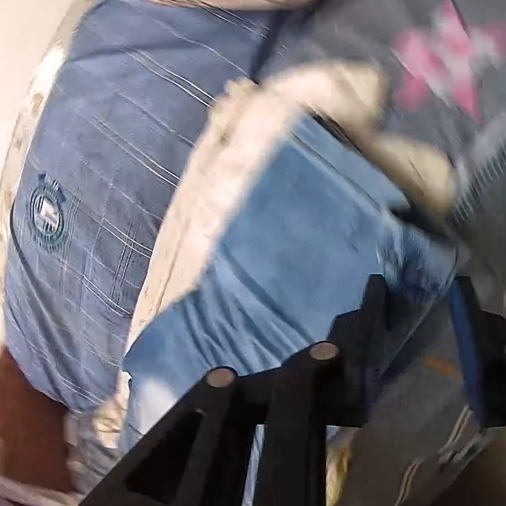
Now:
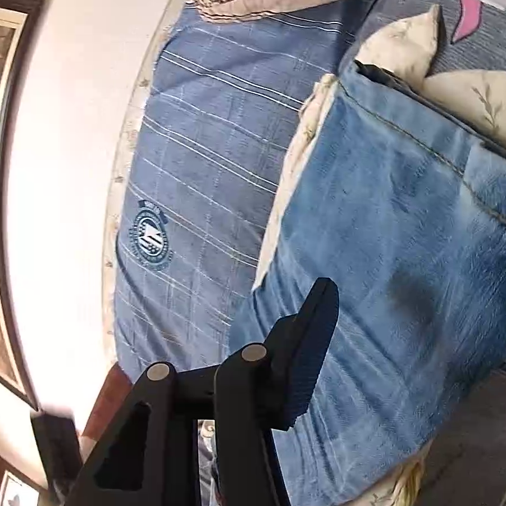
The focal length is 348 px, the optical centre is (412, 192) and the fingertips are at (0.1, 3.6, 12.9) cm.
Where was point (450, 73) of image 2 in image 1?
[386, 134]
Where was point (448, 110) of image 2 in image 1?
[384, 168]
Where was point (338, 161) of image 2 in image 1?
[282, 196]
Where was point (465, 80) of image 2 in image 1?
[399, 145]
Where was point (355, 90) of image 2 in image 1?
[306, 136]
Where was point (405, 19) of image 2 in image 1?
[350, 68]
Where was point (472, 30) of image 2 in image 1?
[413, 102]
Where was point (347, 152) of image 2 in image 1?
[291, 190]
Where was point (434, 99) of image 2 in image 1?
[374, 156]
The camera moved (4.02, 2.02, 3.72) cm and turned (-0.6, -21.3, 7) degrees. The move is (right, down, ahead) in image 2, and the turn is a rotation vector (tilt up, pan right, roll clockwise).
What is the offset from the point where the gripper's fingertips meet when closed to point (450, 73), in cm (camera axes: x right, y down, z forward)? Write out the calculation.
In image 1: (386, 134)
Lens distortion: small
Without the rotation = (386, 134) rotated by (0.6, 21.3, -7) degrees = (511, 123)
Shift in x = 511 - 450 = 61 px
Pixels from centre = 511 - 412 = 99 px
Depth = (focal length * move right - pixels from centre * move ahead) / shift = (348 * 4.02 - 99 * 3.72) / 61 = (1398.96 - 368.28) / 61 = 1030.68 / 61 = 16.9 cm
Right of the camera ~ 1.9 cm
Down from the camera ~ -6.1 cm
Offset = (right, down, depth) - fingertips = (1.9, -6.1, 16.9) - (0.1, 3.6, 12.9) = (1.8, -9.7, 4.0) cm
Would the fingertips close on that exact spot? no
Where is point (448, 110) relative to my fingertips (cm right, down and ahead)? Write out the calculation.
In image 1: (384, 168)
Lens distortion: small
Without the rotation = (384, 168) rotated by (0.6, 21.3, -7) degrees = (513, 159)
Shift in x = 513 - 448 = 65 px
Pixels from centre = 513 - 412 = 101 px
Depth = (focal length * move right - pixels from centre * move ahead) / shift = (348 * 4.02 - 101 * 3.72) / 65 = (1398.96 - 375.72) / 65 = 1023.24 / 65 = 15.7 cm
Right of the camera = (x - centre x) * depth / focal length = (448 - 412) * 15.7 / 348 = 1.6 cm
Down from the camera = (y - centre y) * depth / focal length = (110 - 192) * 15.7 / 348 = -3.7 cm
Offset = (right, down, depth) - fingertips = (1.6, -3.7, 15.7) - (0.1, 3.6, 12.9) = (1.5, -7.3, 2.8) cm
Would the fingertips close on that exact spot? no
